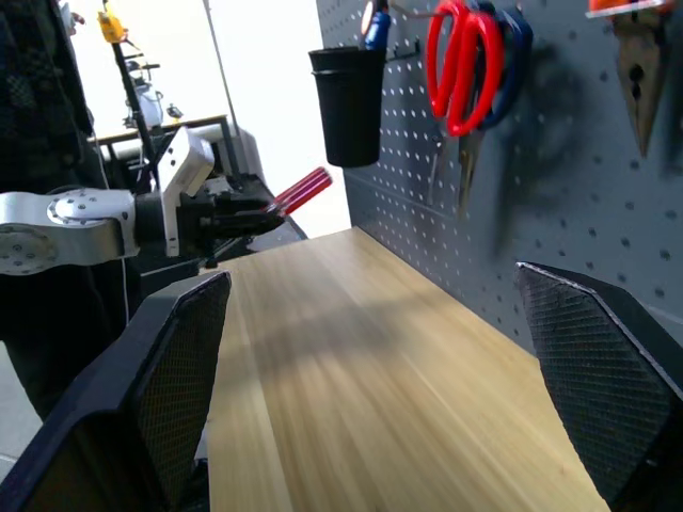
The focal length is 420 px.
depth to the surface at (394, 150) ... 21.2 inches
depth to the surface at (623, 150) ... 9.4 inches
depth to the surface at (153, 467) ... 2.4 inches
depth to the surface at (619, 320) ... 2.7 inches
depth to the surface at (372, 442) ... 13.4 inches
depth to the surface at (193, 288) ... 3.3 inches
